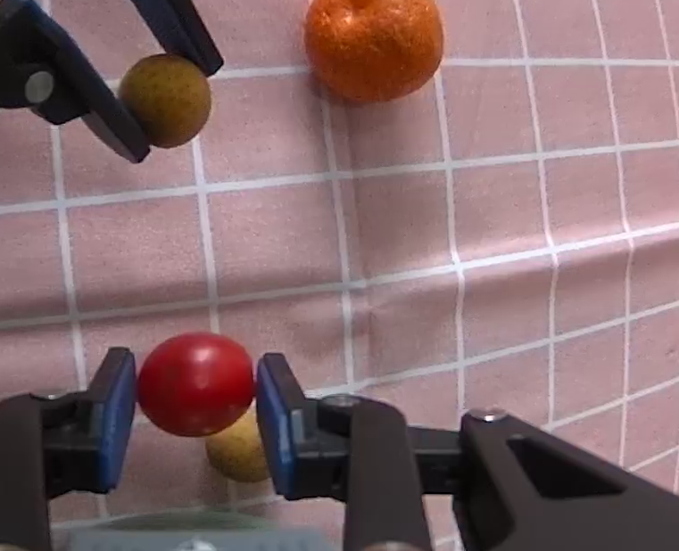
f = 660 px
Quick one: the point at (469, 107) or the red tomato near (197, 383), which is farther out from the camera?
the point at (469, 107)
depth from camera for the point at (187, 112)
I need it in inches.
approximately 6.4 in
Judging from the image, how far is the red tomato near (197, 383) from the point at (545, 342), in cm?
approximately 17.6 cm
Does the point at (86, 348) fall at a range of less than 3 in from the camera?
no
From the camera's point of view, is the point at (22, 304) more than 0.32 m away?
no
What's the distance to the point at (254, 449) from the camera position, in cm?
approximately 21.3 cm
